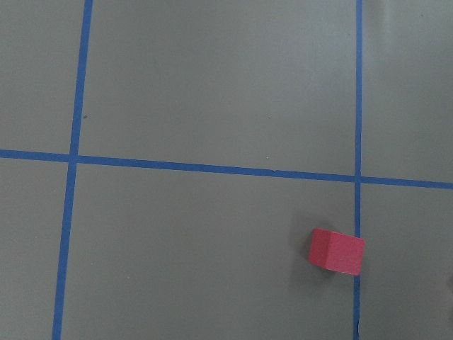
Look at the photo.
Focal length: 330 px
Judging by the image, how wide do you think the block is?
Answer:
67 mm.
